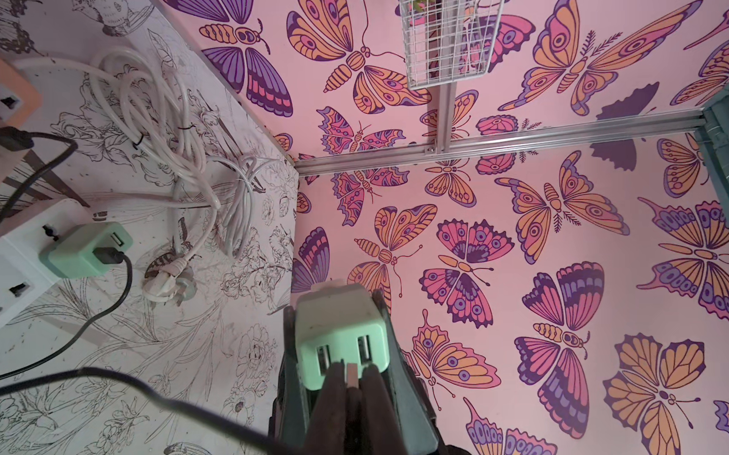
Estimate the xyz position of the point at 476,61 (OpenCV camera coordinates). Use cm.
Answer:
(20.2, -28.4, 52.0)

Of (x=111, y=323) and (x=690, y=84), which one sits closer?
(x=111, y=323)

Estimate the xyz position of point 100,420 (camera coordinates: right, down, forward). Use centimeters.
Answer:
(-26.8, 18.4, 28.3)

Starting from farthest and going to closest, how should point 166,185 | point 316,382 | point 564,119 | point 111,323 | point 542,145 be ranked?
point 542,145 → point 564,119 → point 166,185 → point 111,323 → point 316,382

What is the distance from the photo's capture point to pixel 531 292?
0.644 metres

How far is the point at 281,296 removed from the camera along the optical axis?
2.191 feet

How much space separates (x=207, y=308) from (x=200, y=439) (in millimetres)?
171

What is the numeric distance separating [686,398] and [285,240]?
84.1cm

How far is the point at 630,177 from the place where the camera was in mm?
665

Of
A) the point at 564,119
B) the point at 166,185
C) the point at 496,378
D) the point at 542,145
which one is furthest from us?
the point at 542,145

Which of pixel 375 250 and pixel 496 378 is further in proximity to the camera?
pixel 375 250

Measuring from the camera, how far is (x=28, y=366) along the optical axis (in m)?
0.231

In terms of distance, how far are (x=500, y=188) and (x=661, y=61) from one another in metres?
0.337

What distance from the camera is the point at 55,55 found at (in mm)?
257

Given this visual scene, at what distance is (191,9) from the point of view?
409mm

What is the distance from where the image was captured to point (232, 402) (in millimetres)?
479

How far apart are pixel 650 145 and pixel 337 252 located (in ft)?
2.541

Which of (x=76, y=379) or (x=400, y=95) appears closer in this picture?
(x=76, y=379)

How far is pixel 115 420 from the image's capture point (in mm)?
297

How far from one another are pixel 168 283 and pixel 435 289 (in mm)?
539

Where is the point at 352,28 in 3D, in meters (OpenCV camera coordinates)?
(-0.020, -0.304, 0.454)

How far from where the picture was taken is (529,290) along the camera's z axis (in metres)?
0.646

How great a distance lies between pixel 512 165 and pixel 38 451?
876 millimetres
